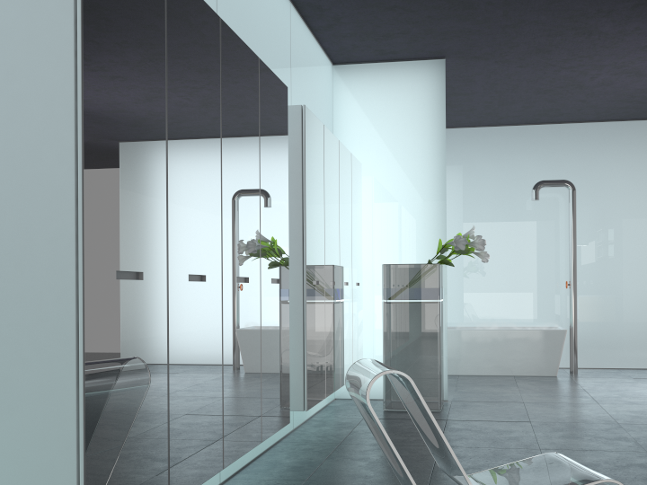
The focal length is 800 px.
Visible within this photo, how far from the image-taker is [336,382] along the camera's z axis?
684cm

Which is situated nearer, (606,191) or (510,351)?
(510,351)

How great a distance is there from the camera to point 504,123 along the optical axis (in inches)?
487

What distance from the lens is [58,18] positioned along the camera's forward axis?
2.62 m

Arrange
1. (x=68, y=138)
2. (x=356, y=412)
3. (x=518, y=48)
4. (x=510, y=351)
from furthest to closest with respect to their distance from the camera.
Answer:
1. (x=510, y=351)
2. (x=518, y=48)
3. (x=356, y=412)
4. (x=68, y=138)

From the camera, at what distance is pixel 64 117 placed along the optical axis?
2596mm

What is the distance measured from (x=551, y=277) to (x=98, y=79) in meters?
10.5

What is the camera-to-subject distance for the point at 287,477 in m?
5.17

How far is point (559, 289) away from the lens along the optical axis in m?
12.2

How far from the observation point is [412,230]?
8.84m

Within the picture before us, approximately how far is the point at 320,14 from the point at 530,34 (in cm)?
218

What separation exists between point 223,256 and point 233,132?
0.66 metres

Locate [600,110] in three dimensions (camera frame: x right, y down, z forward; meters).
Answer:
(4.00, -1.89, 11.52)

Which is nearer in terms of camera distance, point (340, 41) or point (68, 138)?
point (68, 138)

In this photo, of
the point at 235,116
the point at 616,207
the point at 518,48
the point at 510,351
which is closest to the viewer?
the point at 235,116

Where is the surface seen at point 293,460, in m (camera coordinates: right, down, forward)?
(-0.22, 1.58, 5.70)

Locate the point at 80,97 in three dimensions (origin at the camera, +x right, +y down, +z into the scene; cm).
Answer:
(-77, -46, 259)

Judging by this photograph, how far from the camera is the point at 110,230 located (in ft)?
9.00

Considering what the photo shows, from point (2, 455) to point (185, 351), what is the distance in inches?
38.0

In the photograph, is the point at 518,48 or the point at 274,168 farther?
the point at 518,48

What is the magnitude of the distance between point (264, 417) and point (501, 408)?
420cm

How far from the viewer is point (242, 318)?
4.20m

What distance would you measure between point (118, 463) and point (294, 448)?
3.52m
